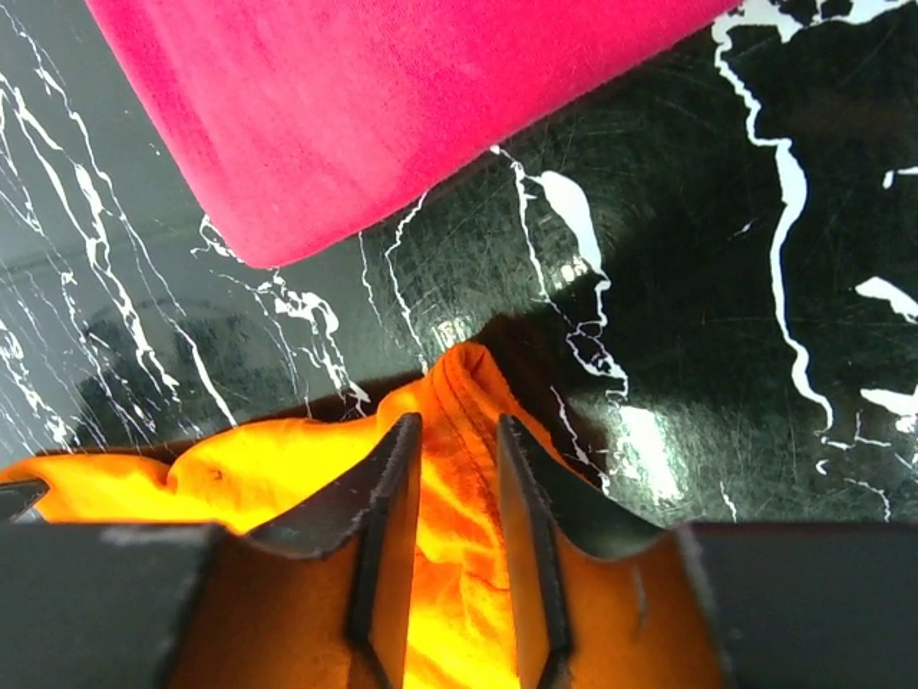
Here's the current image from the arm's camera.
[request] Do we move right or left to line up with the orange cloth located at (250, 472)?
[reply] left
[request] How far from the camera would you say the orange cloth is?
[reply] 25.3cm
